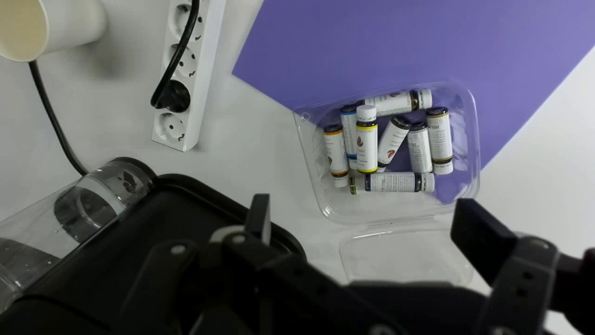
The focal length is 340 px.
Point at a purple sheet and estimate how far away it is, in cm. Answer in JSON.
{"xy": [331, 48], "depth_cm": 39.3}
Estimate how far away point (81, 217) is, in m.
0.459
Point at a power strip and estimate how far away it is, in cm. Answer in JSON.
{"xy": [176, 126], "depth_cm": 43.7}
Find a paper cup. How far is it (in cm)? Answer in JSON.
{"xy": [46, 26], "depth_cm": 33.2}
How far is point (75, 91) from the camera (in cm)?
47.2
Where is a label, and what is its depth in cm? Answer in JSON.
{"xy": [366, 142], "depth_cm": 38.2}
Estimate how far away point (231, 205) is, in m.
0.494
